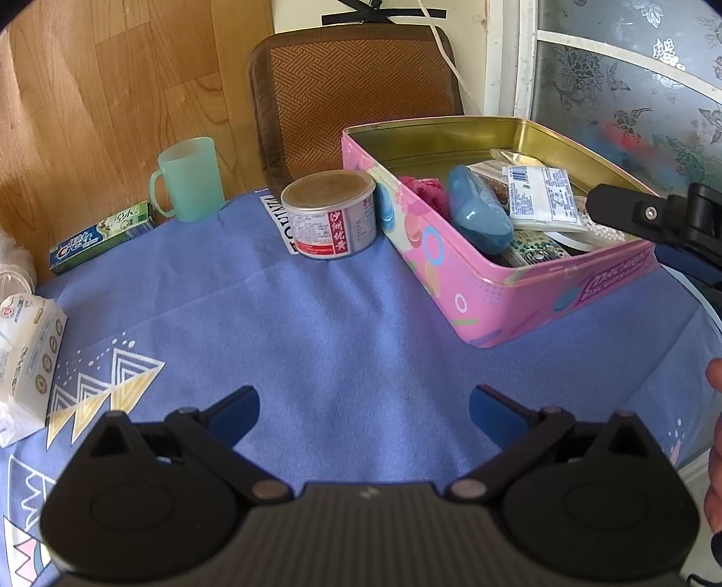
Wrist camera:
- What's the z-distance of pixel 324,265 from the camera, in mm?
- 288 mm
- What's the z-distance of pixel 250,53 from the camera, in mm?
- 355 mm
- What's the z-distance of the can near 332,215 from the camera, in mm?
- 265 mm
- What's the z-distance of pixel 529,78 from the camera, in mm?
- 479 mm
